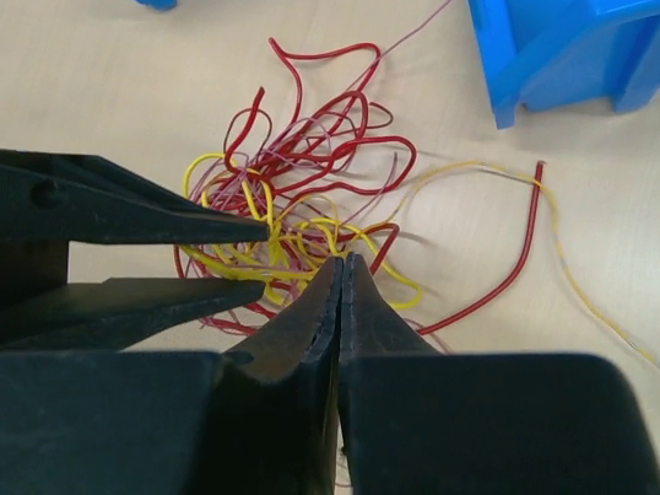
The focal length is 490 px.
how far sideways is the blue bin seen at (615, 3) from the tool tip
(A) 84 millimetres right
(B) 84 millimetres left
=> A
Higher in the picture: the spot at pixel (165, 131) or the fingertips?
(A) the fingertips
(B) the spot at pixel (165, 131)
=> B
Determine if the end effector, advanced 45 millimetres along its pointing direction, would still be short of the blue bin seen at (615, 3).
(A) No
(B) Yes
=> B
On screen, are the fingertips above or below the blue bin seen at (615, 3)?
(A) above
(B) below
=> B
